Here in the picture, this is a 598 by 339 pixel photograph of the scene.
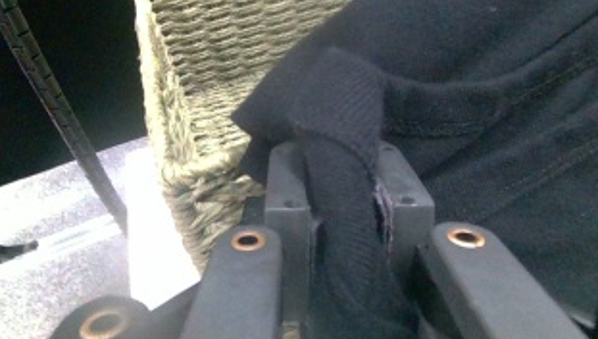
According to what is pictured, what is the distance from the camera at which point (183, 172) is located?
0.12 meters

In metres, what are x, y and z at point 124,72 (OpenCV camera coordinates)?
(-0.464, -0.258, 1.088)

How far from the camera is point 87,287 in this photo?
1.12m

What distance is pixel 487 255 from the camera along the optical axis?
2.60 inches

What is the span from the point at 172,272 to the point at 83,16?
3.111ft

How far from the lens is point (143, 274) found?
9.63 inches

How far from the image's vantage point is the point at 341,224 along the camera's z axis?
0.08 m

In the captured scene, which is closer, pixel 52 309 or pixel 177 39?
pixel 177 39

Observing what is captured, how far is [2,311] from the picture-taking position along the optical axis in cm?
111.2

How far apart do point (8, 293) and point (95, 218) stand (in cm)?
29.6

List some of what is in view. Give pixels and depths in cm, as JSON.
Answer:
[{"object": "black cloth", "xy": [339, 208], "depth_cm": 8.1}]

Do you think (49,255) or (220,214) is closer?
(220,214)

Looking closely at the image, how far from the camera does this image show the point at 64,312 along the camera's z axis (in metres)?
1.08

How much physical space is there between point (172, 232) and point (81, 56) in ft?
3.13

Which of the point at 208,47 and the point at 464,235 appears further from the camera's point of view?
the point at 208,47

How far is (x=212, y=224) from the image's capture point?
0.14m

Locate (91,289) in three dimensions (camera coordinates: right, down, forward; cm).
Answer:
(-55.5, 32.0, 112.0)

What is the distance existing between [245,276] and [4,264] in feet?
4.84
